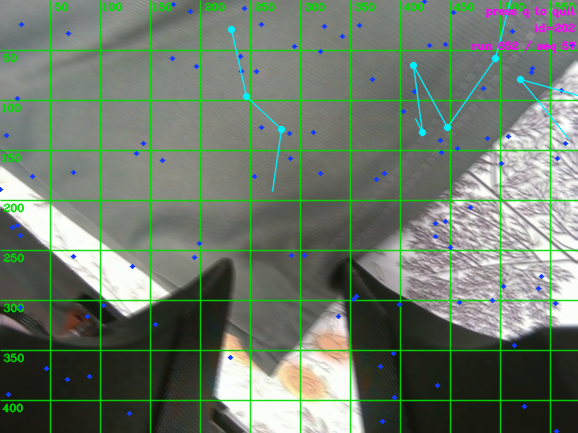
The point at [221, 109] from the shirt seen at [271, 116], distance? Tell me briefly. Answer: Best guess: 2.3 centimetres.
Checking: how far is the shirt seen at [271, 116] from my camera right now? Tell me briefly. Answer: Close to 13.8 centimetres.
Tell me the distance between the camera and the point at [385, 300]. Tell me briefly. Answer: Maybe 9.7 centimetres.
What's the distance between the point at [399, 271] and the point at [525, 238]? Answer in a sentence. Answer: The distance is about 4.7 centimetres.
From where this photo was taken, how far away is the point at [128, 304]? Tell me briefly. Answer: Roughly 23.3 centimetres.
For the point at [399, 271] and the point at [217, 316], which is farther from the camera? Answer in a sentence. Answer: That would be the point at [399, 271].
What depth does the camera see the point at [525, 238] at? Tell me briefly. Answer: 12.3 centimetres from the camera.
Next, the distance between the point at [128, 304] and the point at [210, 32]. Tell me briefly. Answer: Best guess: 17.9 centimetres.
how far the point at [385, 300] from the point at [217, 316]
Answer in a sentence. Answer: It comes to 5.3 centimetres.
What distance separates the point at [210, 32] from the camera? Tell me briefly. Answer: 13.4 centimetres.
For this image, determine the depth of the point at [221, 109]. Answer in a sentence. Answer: That's 14.5 centimetres.
